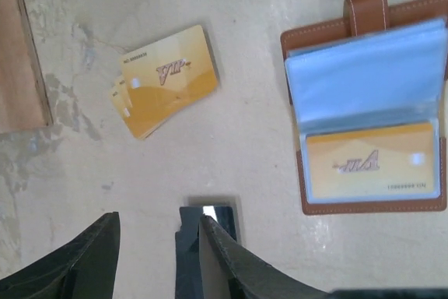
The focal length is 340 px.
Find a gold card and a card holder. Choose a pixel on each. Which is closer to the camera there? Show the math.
Gold card: pixel (370, 165), depth ≈ 25.8 cm
Card holder: pixel (389, 41), depth ≈ 21.2 cm
Comparison: 21.2 < 25.8
Closer: card holder
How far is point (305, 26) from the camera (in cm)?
23.3
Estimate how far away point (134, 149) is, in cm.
34.7
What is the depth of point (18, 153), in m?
0.41
